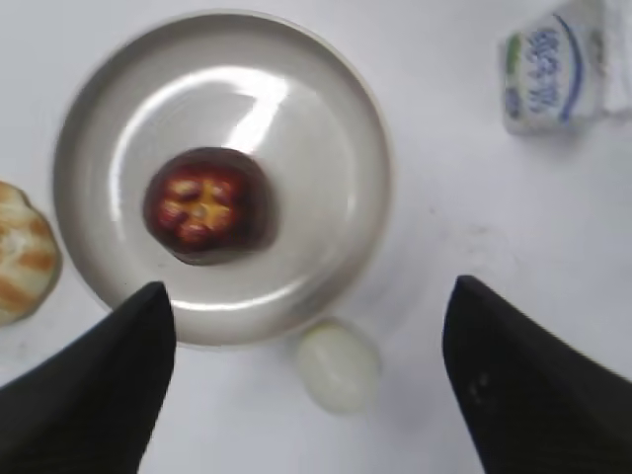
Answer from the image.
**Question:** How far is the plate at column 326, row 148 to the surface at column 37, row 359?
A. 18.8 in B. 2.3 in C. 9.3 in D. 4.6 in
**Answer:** C. 9.3 in

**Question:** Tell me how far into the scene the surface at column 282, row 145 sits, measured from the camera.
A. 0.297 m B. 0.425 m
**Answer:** A. 0.297 m

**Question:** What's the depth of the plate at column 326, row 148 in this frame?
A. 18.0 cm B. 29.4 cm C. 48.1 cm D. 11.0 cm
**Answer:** B. 29.4 cm

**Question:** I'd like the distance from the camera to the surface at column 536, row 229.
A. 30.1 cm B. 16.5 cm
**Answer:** A. 30.1 cm

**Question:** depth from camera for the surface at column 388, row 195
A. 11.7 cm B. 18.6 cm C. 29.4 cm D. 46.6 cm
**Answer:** C. 29.4 cm

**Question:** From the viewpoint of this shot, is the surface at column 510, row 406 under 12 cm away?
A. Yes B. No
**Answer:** A. Yes

